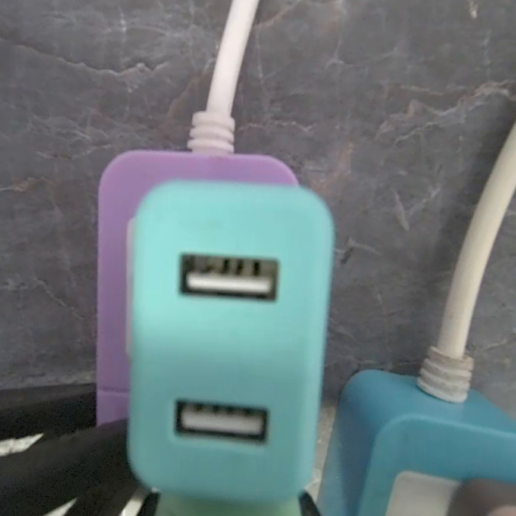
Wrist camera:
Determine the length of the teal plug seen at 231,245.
3.9 centimeters

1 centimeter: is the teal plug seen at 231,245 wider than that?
yep

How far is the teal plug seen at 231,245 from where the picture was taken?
4.9 centimeters

